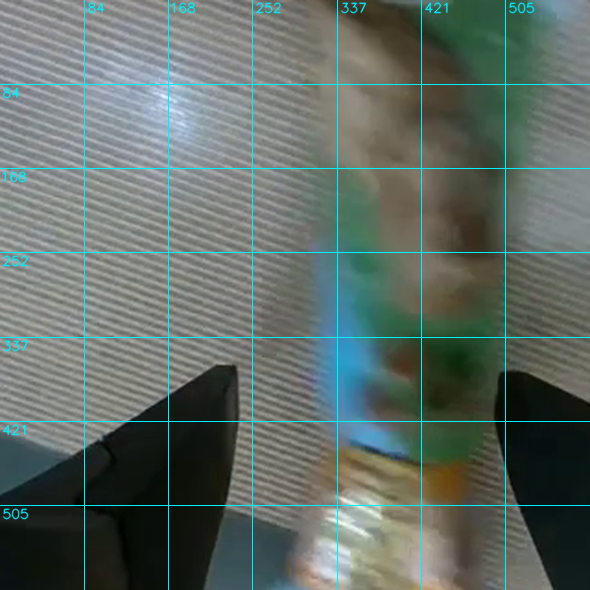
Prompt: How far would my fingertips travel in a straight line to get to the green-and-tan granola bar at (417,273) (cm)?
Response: 2.5

